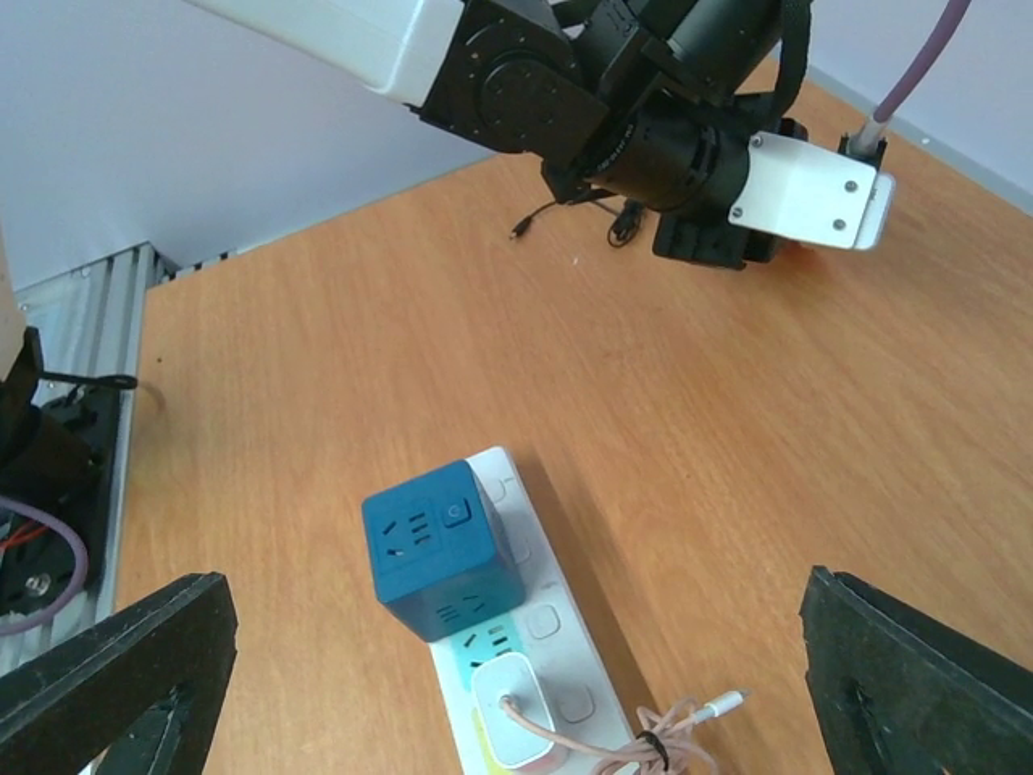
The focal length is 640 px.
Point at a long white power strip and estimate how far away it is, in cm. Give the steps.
Pixel: (546, 630)
Edges: (432, 648), (571, 591)
Apparent size = √((571 − 432)² + (648 − 591)²) = 150 px
Real size ≈ 7.7 cm
Distance = focal length × real size ÷ apparent size = 640 × 7.7 ÷ 150 = 32.9 cm
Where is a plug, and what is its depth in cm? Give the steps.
Pixel: (507, 677)
Edges: (484, 731), (548, 705)
Apparent size = √((548 − 484)² + (731 − 705)²) = 69 px
Real size ≈ 2.8 cm
Distance = focal length × real size ÷ apparent size = 640 × 2.8 ÷ 69 = 26.0 cm
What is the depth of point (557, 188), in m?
0.336
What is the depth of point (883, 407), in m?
0.389
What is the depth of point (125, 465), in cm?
49.4
